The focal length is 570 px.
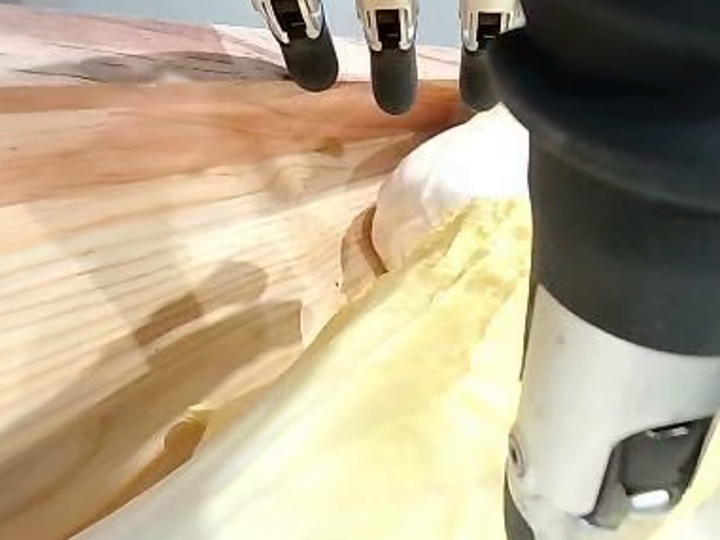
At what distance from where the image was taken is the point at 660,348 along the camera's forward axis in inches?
2.53

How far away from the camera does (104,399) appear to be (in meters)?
0.144

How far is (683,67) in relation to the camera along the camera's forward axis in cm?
4.6

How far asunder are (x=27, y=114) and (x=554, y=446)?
12.5cm

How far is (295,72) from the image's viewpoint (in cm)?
16.7

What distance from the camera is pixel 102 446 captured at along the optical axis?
141mm

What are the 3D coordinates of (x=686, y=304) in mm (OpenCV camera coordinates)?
(36, 4, 59)

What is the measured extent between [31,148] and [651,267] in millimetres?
137

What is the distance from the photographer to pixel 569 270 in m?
0.066

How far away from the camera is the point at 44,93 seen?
0.428 ft

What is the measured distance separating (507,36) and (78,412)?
12.3 centimetres

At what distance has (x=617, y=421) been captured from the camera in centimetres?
7.3

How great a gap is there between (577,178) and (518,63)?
0.54 inches

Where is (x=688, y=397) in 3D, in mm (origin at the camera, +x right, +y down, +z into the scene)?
(42, 16, 68)

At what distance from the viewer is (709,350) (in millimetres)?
63

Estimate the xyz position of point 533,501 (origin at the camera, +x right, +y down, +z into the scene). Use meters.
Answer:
(0.027, 0.036, 0.088)
